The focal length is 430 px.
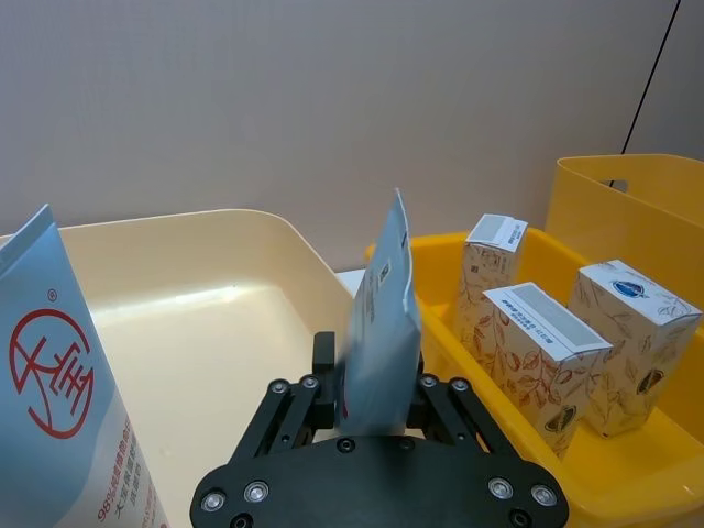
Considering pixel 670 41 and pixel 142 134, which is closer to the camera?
pixel 142 134

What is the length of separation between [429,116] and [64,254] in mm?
347

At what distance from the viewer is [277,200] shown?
1.296 feet

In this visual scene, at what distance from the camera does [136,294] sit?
36.8cm

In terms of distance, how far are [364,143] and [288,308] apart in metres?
0.165

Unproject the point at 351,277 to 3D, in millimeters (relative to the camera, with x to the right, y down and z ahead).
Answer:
(1, 12, 454)

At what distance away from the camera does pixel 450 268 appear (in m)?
0.392

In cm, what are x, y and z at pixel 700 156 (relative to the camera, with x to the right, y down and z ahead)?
(48.5, -15.2, 59.5)

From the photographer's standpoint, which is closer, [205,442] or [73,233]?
[205,442]

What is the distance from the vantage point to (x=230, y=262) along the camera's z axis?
39.2 cm

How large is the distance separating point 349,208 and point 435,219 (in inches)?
4.20

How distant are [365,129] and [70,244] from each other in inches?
10.26

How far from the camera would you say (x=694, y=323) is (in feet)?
0.793

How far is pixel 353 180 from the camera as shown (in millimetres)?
415

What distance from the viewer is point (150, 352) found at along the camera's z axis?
33.0 cm

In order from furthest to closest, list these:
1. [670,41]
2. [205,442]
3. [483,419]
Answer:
[670,41] → [205,442] → [483,419]

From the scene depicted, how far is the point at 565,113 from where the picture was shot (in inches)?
18.63

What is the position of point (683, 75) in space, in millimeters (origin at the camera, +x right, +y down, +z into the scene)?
(396, -227, 510)

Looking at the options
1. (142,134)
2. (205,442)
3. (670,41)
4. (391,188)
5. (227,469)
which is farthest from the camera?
(670,41)

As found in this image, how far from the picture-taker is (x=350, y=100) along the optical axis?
0.373 meters

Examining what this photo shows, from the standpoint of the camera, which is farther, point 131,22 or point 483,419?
point 131,22

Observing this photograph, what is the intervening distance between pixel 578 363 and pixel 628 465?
12.1 centimetres

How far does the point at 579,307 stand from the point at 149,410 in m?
0.292
